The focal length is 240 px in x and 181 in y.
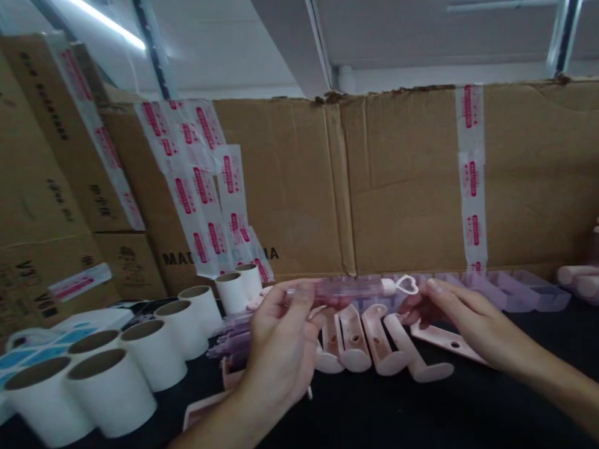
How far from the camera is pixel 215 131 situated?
45.1 cm

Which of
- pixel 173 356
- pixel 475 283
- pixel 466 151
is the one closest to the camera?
pixel 173 356

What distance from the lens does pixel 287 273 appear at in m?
0.52

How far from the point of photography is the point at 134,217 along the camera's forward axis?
0.53 metres

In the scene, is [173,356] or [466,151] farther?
[466,151]

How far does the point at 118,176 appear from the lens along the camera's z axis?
0.51 m

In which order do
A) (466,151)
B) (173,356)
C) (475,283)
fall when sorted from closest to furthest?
1. (173,356)
2. (466,151)
3. (475,283)

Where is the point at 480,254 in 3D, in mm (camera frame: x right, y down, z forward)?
(374, 85, 434)

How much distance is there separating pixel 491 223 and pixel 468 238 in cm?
6.0

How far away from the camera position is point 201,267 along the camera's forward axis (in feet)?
1.83

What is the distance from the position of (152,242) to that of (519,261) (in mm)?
755

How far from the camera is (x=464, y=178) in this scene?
39.8cm

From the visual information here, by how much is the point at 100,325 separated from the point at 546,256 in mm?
836

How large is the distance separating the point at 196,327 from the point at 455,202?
51.2 centimetres

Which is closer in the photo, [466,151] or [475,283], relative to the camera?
[466,151]

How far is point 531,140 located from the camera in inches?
14.06

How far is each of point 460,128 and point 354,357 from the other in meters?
0.49

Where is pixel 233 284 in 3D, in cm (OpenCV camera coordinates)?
(-11.1, 14.5, 47.2)

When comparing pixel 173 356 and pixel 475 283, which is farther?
pixel 475 283

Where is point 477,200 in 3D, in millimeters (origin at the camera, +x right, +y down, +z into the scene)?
(342, -61, 407)

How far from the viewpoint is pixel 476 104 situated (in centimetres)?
35.4

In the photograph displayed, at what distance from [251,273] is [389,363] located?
1.020ft

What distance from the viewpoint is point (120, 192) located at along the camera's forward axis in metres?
0.52
